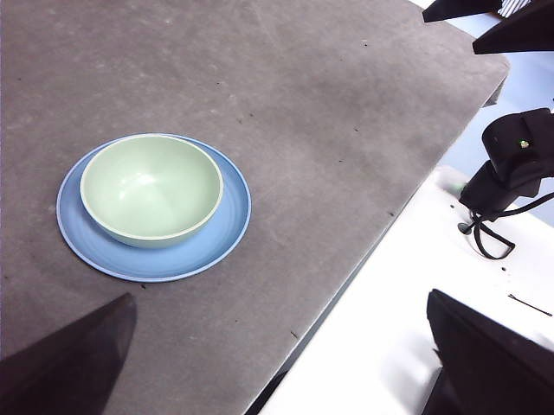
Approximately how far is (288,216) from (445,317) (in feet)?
1.248

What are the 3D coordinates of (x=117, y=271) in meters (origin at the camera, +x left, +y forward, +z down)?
(0.165, 0.392, 0.063)

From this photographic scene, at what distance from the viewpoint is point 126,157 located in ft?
1.478

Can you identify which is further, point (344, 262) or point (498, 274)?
point (498, 274)

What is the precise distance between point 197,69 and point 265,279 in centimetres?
37.2

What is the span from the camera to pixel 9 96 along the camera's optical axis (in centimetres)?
50.5

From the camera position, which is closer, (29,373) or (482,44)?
(29,373)

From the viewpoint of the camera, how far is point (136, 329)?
369mm

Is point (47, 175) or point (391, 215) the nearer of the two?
point (47, 175)

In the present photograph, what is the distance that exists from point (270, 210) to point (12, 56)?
426 millimetres

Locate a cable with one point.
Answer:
[479, 236]

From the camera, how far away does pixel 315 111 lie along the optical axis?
62.2cm

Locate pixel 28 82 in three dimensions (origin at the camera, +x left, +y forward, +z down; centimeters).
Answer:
(34.1, 52.6, -16.8)

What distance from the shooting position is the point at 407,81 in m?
0.732

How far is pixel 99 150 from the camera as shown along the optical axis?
1.573 ft

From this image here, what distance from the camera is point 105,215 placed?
41.2 centimetres

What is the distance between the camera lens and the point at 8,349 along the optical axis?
336 millimetres

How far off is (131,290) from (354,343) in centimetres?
23.2
